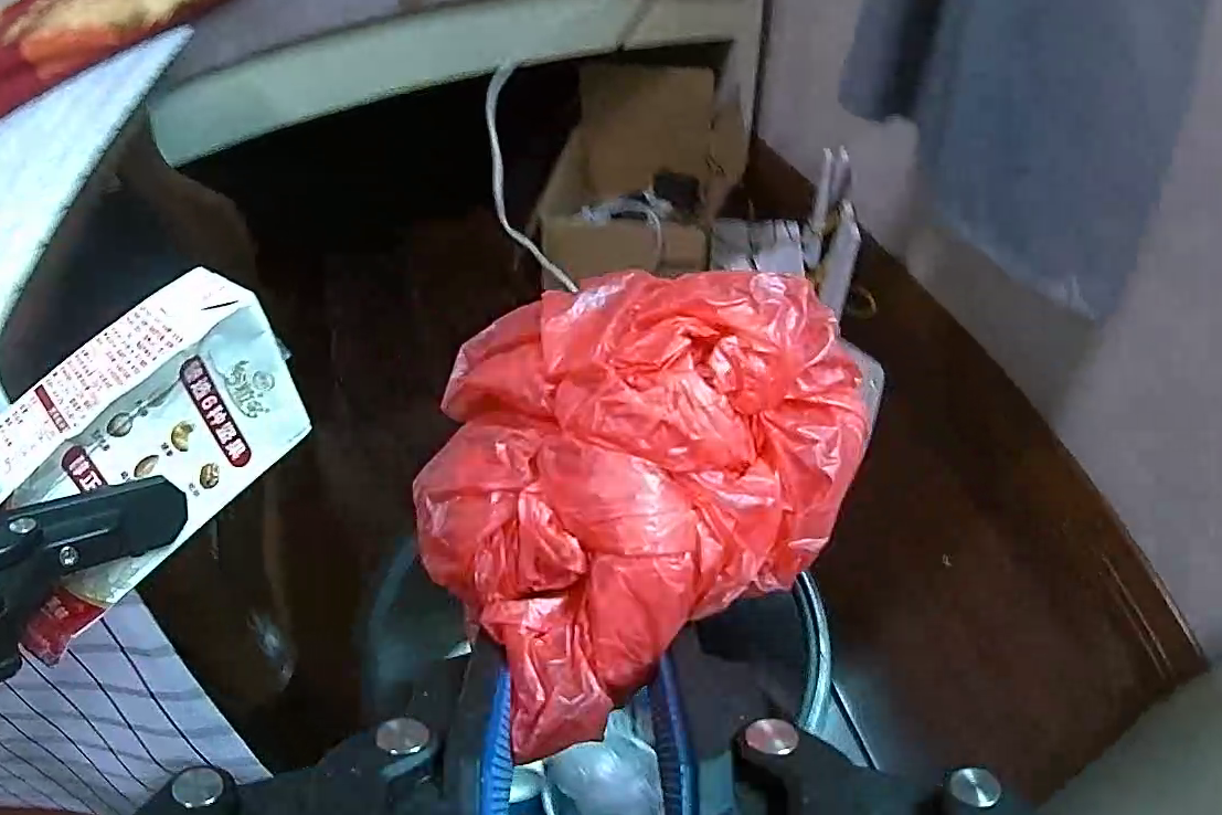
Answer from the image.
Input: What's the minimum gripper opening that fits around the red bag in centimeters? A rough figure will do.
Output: 8 cm.
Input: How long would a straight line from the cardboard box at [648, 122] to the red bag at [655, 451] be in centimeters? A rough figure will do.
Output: 92 cm.
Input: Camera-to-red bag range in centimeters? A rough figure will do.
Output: 10 cm.
